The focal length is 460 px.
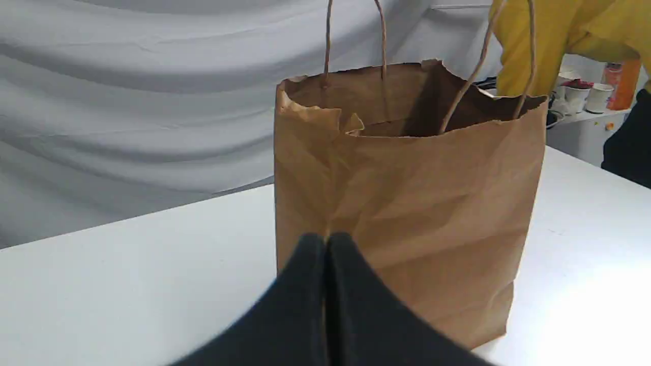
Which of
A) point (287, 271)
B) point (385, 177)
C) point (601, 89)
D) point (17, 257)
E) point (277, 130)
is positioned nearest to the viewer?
point (287, 271)

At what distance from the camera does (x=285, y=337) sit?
0.069 m

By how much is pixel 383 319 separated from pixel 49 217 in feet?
4.830

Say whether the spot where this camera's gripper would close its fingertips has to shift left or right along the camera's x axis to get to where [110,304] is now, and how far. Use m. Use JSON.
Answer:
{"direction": "left", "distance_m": 0.253}

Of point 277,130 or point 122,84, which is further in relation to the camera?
point 122,84

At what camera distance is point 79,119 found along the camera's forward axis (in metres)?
1.231

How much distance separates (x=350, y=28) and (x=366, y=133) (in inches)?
41.17

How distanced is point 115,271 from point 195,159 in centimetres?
85.7

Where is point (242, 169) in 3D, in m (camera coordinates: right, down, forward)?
(-0.263, 0.044, 1.555)

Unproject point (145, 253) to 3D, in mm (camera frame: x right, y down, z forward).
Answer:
(-243, 136, 641)

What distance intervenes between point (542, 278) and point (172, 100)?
1.065 m

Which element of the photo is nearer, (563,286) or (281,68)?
(563,286)

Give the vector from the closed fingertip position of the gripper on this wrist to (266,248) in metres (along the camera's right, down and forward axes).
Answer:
(-0.078, 0.101, 0.525)

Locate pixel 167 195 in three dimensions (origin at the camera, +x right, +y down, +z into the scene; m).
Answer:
(-0.485, 0.125, 1.457)

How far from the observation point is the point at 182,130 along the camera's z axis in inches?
54.08

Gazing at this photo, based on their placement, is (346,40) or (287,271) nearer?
(287,271)

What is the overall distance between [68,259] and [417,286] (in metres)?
0.487

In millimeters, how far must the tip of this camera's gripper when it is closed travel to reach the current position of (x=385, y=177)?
222

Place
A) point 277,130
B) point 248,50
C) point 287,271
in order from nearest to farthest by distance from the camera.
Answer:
point 287,271
point 277,130
point 248,50

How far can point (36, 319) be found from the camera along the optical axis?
529 millimetres

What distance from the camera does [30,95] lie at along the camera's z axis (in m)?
1.157

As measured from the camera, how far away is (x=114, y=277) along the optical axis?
59.6 centimetres

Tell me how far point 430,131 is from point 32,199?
1195 mm

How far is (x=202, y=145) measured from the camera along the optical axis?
1.431 metres

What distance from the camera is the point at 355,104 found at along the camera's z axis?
496 millimetres

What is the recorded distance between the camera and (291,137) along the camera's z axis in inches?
16.33

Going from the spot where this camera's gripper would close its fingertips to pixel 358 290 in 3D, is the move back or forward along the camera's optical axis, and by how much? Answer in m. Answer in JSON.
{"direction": "back", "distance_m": 0.036}
